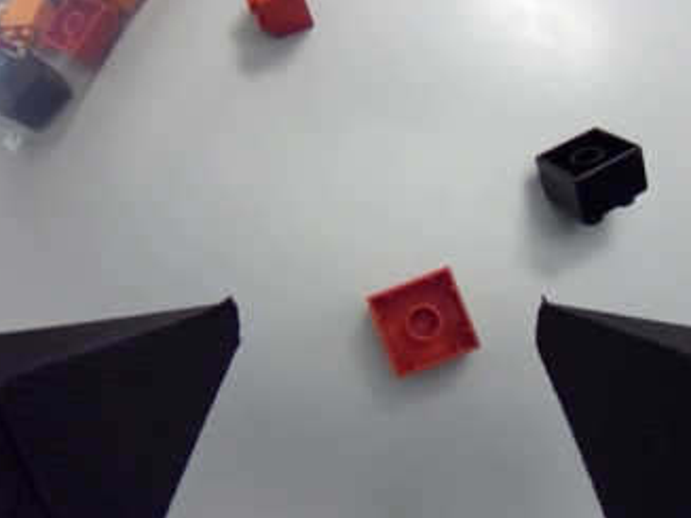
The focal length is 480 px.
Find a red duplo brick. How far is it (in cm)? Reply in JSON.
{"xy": [421, 320], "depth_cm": 16.8}
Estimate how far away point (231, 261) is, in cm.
19.6
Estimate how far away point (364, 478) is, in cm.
17.3
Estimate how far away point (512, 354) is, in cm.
18.0
